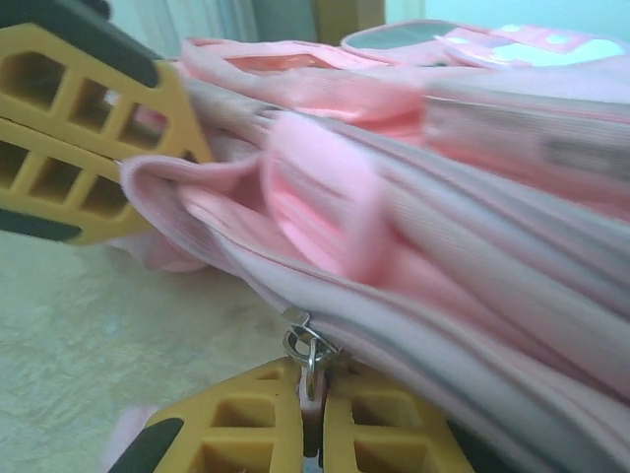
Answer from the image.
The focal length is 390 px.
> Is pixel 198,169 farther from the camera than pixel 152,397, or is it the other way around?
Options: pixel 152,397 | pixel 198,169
pixel 152,397
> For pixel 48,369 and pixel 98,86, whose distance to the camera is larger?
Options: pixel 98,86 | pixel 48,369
pixel 48,369
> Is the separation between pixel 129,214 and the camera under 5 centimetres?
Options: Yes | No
No
